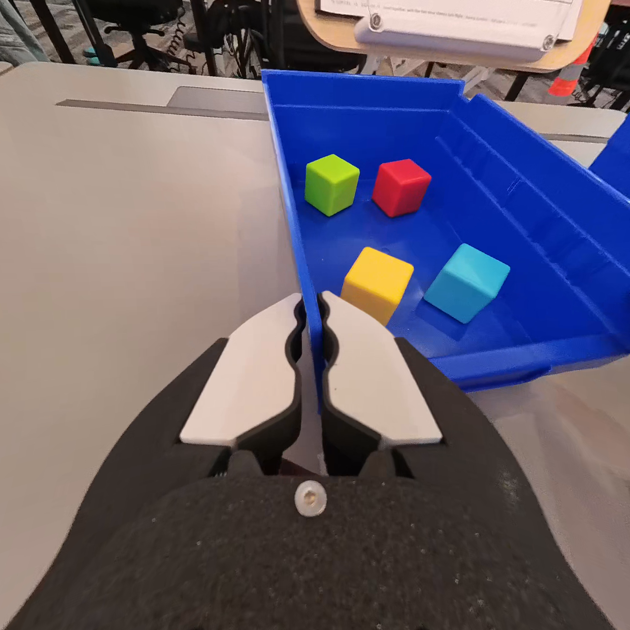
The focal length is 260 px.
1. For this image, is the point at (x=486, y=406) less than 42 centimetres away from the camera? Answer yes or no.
yes
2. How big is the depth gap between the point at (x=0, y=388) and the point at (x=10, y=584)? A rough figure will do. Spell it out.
five centimetres
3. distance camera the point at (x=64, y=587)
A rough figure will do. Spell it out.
four centimetres
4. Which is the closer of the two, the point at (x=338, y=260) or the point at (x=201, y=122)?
the point at (x=338, y=260)
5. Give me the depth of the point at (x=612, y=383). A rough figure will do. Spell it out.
twenty-one centimetres
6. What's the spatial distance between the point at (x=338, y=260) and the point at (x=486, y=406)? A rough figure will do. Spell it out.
seventeen centimetres
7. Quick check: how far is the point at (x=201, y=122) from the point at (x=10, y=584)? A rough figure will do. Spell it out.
fifty centimetres
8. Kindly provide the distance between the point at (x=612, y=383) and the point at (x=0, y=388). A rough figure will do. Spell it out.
forty-four centimetres
